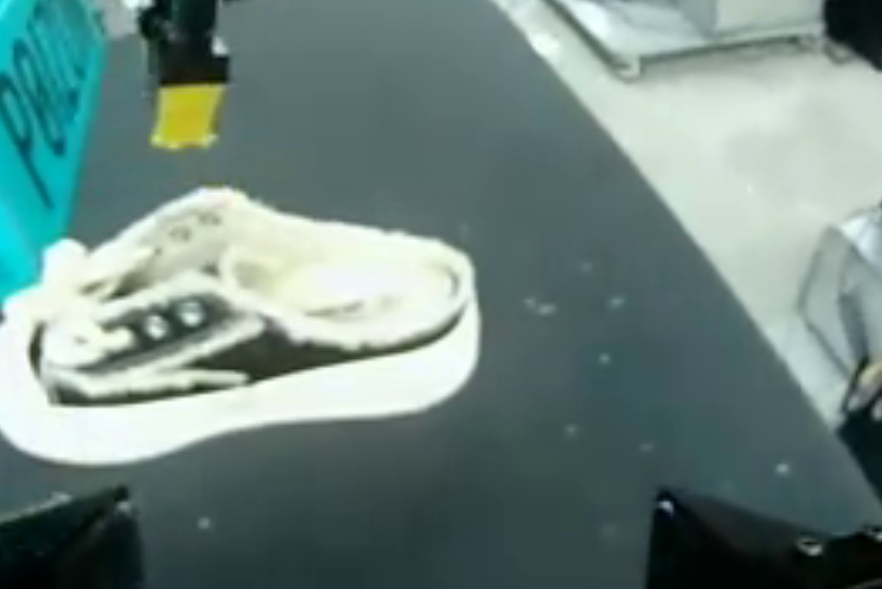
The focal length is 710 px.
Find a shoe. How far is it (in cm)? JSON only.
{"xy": [223, 318], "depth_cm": 28.3}
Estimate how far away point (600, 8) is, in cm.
203.8
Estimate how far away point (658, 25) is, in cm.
192.4
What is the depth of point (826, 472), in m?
0.268
